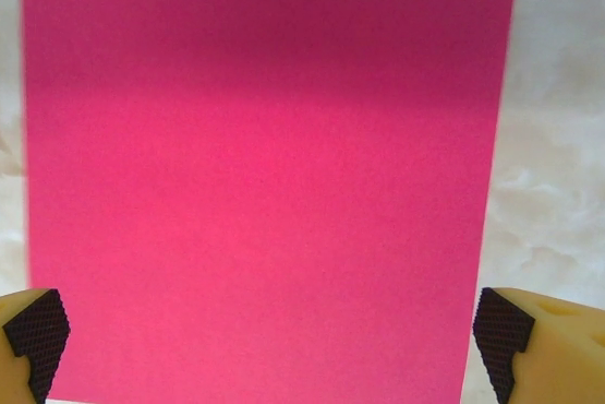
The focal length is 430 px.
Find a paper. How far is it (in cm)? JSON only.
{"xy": [261, 147], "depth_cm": 17.2}
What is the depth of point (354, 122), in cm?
16.8
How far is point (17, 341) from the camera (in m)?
0.078
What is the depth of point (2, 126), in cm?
17.7
